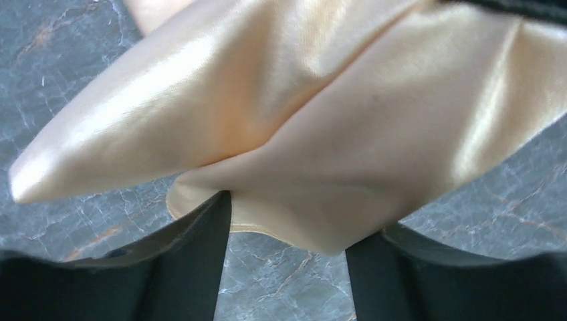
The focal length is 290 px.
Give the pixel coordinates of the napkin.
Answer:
[281, 120]

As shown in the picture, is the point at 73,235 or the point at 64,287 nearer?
the point at 64,287

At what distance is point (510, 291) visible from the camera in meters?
0.037

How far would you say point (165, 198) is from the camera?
0.232 meters

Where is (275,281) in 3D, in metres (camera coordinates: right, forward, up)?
(-0.010, 0.233, -0.097)

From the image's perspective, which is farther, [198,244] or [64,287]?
[198,244]

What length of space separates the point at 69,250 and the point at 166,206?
8.3 cm

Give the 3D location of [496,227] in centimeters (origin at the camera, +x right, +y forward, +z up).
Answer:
(17.9, 24.5, -5.6)

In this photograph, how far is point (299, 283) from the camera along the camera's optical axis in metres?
0.234

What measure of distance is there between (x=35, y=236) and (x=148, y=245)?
217 mm

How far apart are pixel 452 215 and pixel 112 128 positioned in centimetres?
25.4

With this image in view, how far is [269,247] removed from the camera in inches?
9.22

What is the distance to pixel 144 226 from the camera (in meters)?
0.230

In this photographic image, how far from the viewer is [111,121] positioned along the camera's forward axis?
3.75 inches

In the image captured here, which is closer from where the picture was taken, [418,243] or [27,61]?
[418,243]

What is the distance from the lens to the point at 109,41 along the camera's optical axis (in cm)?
23.5

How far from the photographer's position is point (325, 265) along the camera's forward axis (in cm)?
23.6
